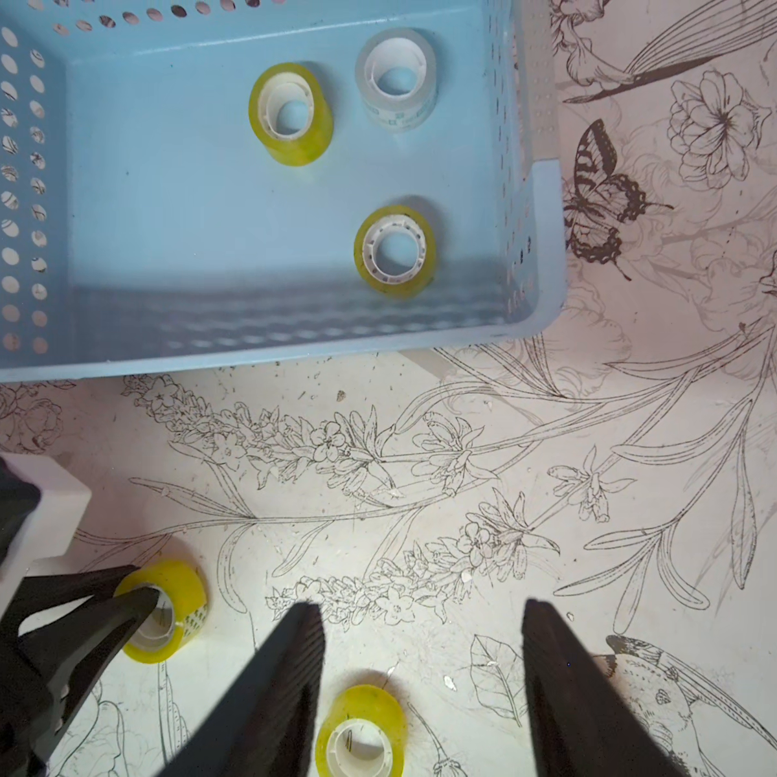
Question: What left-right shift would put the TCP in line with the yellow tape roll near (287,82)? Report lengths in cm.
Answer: Just about 8.1 centimetres left.

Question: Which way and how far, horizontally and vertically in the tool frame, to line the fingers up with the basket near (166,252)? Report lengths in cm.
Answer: It's 16.1 centimetres left and 3.4 centimetres up.

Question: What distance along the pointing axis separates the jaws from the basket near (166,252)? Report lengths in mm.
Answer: About 213 millimetres along the axis.

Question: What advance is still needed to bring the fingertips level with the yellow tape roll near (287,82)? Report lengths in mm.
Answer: I'd say 236 millimetres.

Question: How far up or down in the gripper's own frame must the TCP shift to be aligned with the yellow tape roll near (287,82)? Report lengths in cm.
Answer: Move 12.0 centimetres up.

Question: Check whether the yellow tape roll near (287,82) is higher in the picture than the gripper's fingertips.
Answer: Yes.

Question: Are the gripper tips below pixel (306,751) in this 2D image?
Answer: No.

